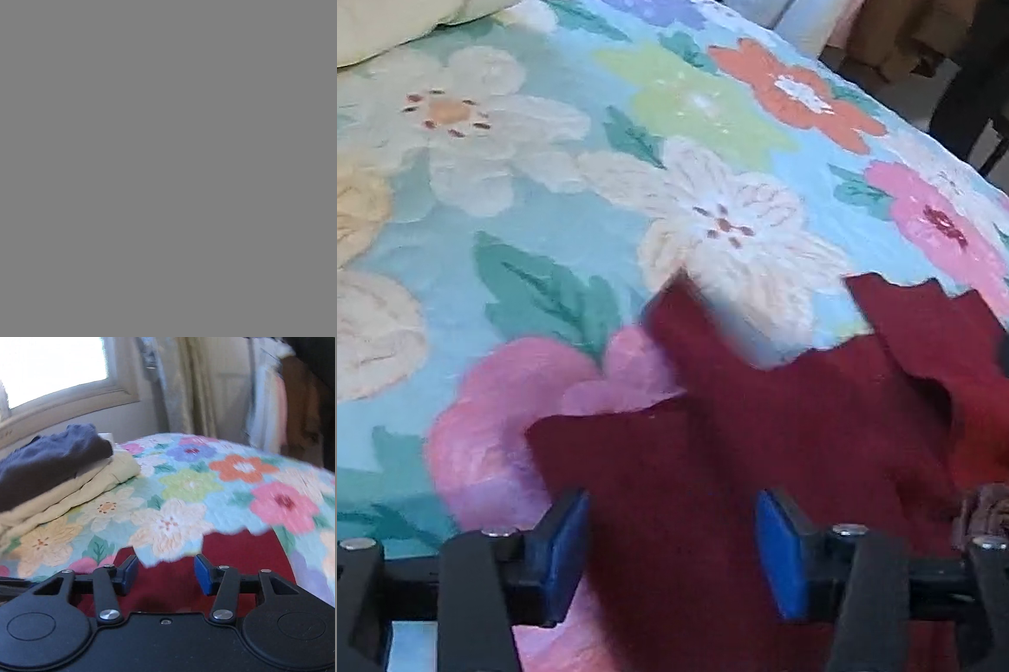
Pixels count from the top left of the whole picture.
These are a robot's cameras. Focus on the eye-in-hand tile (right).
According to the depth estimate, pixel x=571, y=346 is 22.4 cm from the camera.
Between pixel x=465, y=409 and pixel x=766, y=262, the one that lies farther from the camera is pixel x=766, y=262.
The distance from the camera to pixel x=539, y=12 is 41.7 cm.
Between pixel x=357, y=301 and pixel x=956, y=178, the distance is 59.6 cm.
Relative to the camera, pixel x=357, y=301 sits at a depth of 19.2 cm.
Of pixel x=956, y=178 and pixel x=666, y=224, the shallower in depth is pixel x=666, y=224.
